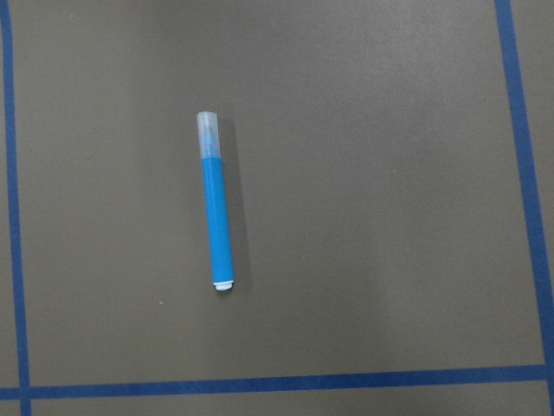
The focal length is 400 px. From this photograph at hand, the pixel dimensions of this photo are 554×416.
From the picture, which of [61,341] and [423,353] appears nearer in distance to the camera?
[423,353]

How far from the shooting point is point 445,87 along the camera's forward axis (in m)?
0.28

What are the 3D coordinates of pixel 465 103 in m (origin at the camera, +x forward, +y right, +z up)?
(0.279, 0.131, 0.072)

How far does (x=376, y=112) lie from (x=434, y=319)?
15.1 centimetres

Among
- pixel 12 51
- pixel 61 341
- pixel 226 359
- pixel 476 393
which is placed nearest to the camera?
pixel 476 393

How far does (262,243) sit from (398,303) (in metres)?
0.10

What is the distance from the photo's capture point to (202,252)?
0.31m

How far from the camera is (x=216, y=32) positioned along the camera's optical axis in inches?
12.51

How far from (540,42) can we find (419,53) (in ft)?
0.26

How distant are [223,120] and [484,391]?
264mm

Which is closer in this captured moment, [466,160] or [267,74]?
[466,160]

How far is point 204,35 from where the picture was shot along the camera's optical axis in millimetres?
320

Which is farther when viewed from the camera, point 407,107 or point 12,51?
point 12,51

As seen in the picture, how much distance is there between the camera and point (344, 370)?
0.921 feet

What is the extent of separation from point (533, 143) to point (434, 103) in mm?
70

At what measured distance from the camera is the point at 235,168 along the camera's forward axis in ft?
1.01

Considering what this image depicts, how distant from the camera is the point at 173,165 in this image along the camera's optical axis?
31.6cm

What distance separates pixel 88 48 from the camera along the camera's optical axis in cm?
33.9

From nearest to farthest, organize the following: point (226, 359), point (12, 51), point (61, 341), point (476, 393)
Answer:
point (476, 393) → point (226, 359) → point (61, 341) → point (12, 51)

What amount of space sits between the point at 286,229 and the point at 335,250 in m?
0.04

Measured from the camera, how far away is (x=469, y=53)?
0.28 metres

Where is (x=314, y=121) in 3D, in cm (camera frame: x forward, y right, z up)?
(29.8, 2.8, 6.3)

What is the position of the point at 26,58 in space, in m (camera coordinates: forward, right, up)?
(0.350, -0.221, 0.130)
